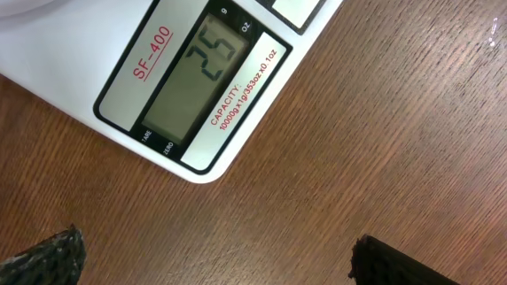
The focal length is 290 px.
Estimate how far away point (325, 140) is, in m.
0.14
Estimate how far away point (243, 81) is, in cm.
12.1
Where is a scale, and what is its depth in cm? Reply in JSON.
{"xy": [163, 63], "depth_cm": 11.5}
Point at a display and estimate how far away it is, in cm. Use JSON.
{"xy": [214, 52], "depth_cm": 11.6}
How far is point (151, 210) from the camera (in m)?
0.15
